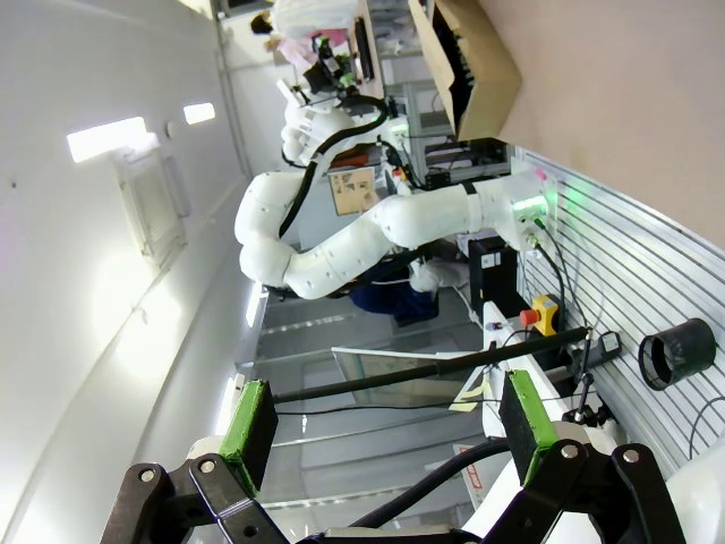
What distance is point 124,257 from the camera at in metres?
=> 2.44 m
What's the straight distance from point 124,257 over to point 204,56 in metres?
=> 3.57 m
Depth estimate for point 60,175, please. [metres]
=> 1.82 m
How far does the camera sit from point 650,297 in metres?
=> 0.57 m
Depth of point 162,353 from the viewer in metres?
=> 2.72 m
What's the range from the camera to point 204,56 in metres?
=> 4.61 m
